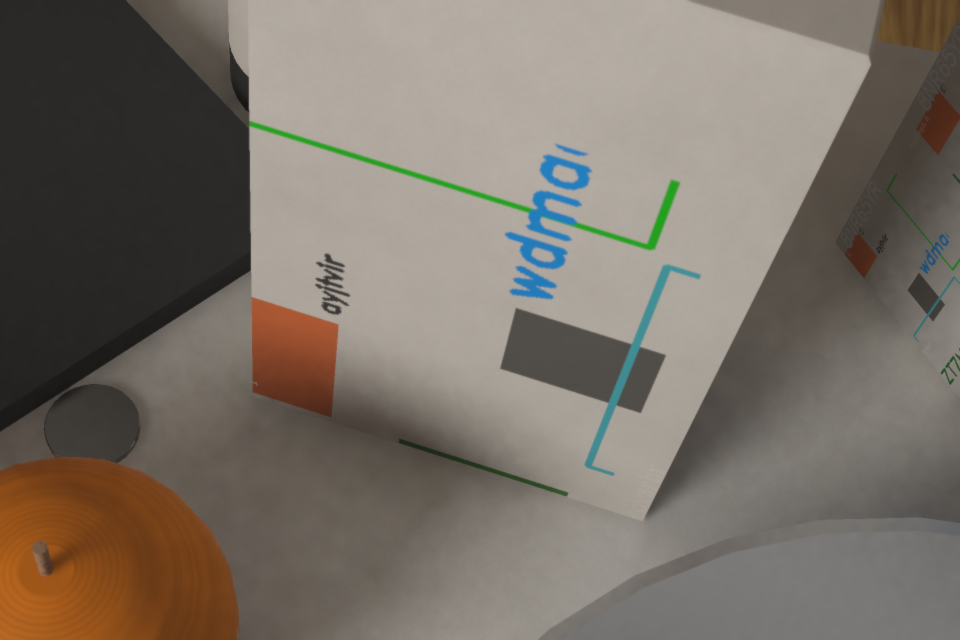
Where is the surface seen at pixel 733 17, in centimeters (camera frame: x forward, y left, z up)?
(23.2, -3.7, 4.4)

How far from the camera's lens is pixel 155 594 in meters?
0.290

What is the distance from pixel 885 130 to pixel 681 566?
0.174 meters

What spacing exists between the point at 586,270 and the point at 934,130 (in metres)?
0.115

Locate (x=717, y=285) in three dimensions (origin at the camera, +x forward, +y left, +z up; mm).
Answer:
(286, -42, 6)

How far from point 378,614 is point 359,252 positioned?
88 millimetres

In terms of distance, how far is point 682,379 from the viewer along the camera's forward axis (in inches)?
12.42

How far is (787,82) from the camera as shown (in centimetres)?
23.9

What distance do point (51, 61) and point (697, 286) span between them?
0.656 ft

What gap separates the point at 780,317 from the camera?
405 millimetres

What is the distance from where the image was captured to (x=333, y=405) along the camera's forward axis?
36.7 cm

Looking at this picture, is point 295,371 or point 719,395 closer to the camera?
point 295,371

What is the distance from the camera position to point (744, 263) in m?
0.279

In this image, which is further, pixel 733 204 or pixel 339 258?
pixel 339 258

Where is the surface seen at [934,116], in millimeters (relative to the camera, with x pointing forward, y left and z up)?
(363, -103, 46)

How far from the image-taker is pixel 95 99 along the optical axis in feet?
1.327

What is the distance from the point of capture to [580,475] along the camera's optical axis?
1.184 ft

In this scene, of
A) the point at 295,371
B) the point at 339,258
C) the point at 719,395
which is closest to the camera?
the point at 339,258

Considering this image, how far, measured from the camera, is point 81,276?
37.8cm

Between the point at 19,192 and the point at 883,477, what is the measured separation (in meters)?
0.219

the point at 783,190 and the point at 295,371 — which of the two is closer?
the point at 783,190

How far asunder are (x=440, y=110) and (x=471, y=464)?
4.90 inches

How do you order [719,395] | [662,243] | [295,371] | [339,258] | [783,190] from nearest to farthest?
[783,190], [662,243], [339,258], [295,371], [719,395]
